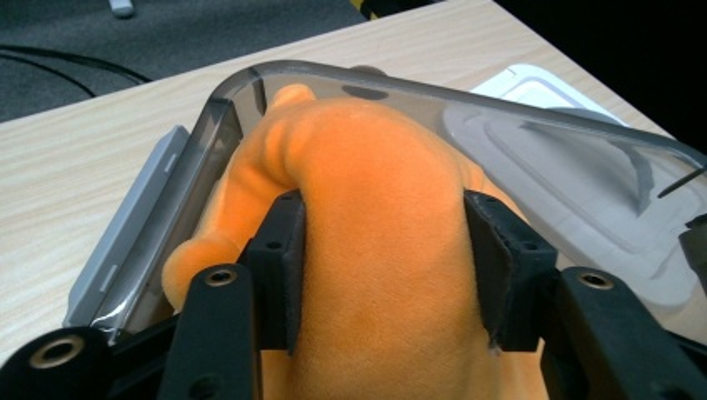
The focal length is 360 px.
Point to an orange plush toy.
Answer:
(376, 217)

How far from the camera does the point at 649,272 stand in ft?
0.929

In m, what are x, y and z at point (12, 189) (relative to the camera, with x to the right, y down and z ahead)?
(-0.241, -0.008, 0.254)

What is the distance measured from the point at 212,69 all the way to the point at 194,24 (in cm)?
125.3

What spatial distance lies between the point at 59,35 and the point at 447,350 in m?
1.674

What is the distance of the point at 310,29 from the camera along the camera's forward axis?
4.742 ft

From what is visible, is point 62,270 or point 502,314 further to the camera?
point 62,270

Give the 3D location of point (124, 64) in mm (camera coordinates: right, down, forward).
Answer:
(-777, -461, 1216)

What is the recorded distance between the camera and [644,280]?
10.86 inches

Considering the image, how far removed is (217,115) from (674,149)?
8.20 inches

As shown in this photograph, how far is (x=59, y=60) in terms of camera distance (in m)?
1.182

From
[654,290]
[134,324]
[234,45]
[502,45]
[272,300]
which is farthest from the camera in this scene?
[234,45]

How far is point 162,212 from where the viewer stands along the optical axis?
127mm

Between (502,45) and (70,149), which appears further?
(502,45)

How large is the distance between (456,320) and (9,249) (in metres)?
0.288

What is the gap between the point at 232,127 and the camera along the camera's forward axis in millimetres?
156

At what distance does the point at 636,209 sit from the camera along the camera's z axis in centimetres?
31.4

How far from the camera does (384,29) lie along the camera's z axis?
0.414m
